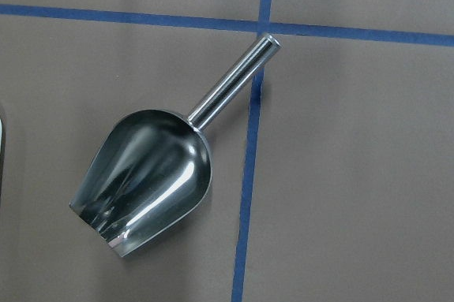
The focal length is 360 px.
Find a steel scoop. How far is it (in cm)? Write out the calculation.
Location: (149, 174)
Opposite edges: (94, 228), (277, 42)
Size in pixels = sqrt((277 - 94)**2 + (228 - 42)**2) = 261 px
Actual size ~ 23.4 cm
Depth = focal length * actual size / size in pixels = 360 * 23.4 / 261 = 32.3 cm
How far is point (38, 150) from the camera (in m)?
0.36
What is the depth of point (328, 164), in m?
0.34
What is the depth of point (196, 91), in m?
0.34
